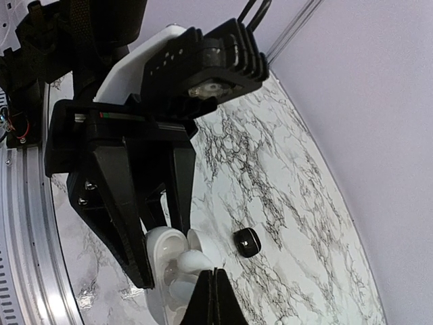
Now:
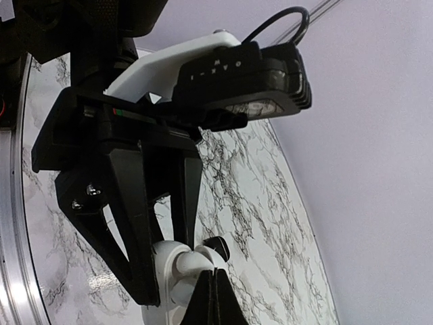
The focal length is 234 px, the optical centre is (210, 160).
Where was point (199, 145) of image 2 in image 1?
[223, 139]
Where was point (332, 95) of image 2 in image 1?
[353, 72]
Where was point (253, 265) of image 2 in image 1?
[287, 255]
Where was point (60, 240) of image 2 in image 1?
[90, 241]
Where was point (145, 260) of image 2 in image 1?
moved
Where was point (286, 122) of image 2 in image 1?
[312, 107]
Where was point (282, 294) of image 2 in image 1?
[320, 283]
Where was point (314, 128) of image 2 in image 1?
[340, 109]
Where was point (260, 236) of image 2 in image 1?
[294, 225]
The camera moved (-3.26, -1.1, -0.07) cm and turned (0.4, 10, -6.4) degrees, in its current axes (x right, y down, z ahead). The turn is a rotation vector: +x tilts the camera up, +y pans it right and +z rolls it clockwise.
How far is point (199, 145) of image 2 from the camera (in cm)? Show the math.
In image 1: (223, 139)
Lens distortion: small
Without the rotation = (223, 139) rotated by (-0.4, -10, 6.4) degrees = (184, 140)
Disparity in x = 184 - 199 = -15 px
Pixels from centre = 184 - 210 = -26 px
Depth = (focal length * move right - pixels from centre * move ahead) / disparity = (234 * (-3.26) - (-26) * (-0.07)) / (-15) = (-762.84 - 1.82) / (-15) = -764.66 / (-15) = 51.0 cm
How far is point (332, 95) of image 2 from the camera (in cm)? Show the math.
In image 1: (353, 72)
Lens distortion: too large to triangulate
Depth by eye ~ 64.2 cm
